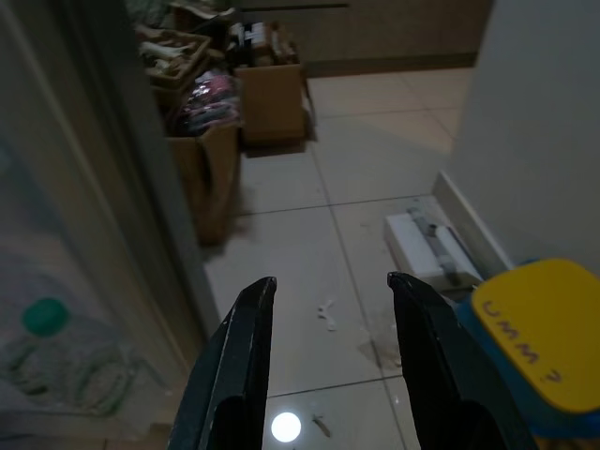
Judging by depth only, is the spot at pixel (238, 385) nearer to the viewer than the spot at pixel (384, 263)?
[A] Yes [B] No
A
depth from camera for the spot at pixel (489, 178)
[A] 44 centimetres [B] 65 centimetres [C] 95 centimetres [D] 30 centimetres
C
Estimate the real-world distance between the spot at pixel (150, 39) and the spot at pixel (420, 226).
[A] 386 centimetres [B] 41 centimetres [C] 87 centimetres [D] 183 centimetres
C
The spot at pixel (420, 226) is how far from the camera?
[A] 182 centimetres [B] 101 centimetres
B
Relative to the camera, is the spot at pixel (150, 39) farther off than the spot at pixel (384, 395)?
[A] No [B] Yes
B
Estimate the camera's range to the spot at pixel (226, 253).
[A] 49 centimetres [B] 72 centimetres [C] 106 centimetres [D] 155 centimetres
C
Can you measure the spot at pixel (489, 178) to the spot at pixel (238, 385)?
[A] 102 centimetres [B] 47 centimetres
A
